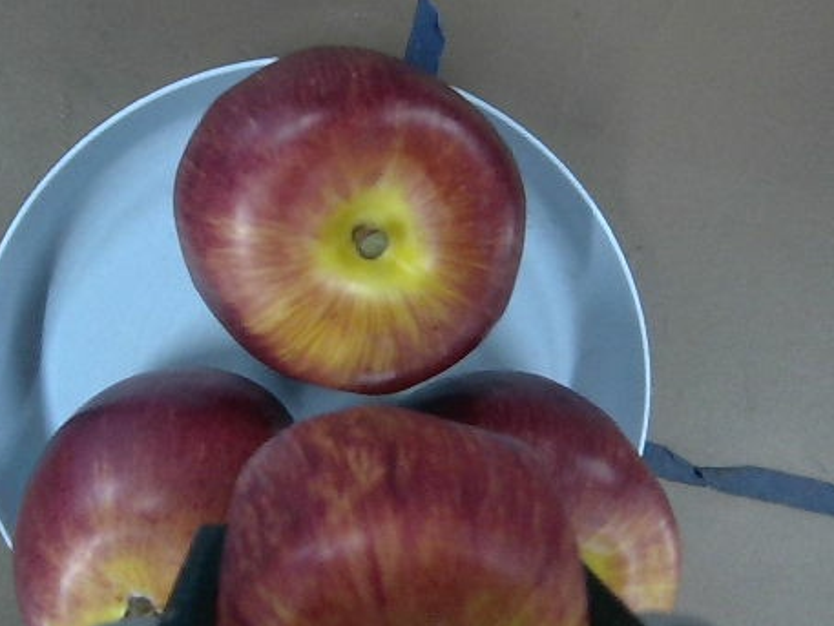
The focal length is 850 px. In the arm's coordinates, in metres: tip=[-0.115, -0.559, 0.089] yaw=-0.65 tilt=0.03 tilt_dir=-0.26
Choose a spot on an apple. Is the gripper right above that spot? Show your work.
Apple: pixel (351, 196)
Going straight down, the gripper lands at: (346, 434)
Offset right in the picture: about -0.003 m
Offset up in the picture: about 0.070 m
Picture right, in the arm's axes = (cos(yaw), sin(yaw)) = (cos(-0.65), sin(-0.65)) = (0.796, -0.605)
Picture up, in the arm's axes = (-sin(yaw), cos(yaw)) = (0.605, 0.796)
Move = offset right * picture right + offset up * picture up = -0.003 * (0.796, -0.605) + 0.070 * (0.605, 0.796) = (0.040, 0.058) m
Target = tip + move = (-0.115, -0.559) + (0.040, 0.058) = (-0.075, -0.501) m
Length of the move = sqrt(0.040^2 + 0.058^2) = 0.070 m
Lined up (within 0.02 m)? 0.070 >= 0.02, so no
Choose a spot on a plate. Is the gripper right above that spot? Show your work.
Plate: pixel (86, 305)
Going straight down, the gripper lands at: (346, 434)
Offset right in the picture: about -0.072 m
Offset up in the picture: about 0.041 m
Picture right, in the arm's axes = (cos(yaw), sin(yaw)) = (cos(-0.65), sin(-0.65)) = (0.796, -0.605)
Picture up, in the arm's axes = (-sin(yaw), cos(yaw)) = (0.605, 0.796)
Move = offset right * picture right + offset up * picture up = -0.072 * (0.796, -0.605) + 0.041 * (0.605, 0.796) = (-0.033, 0.076) m
Target = tip + move = (-0.115, -0.559) + (-0.033, 0.076) = (-0.148, -0.483) m
Length of the move = sqrt((-0.033)^2 + 0.076^2) = 0.083 m
Lined up (within 0.02 m)? 0.083 >= 0.02, so no
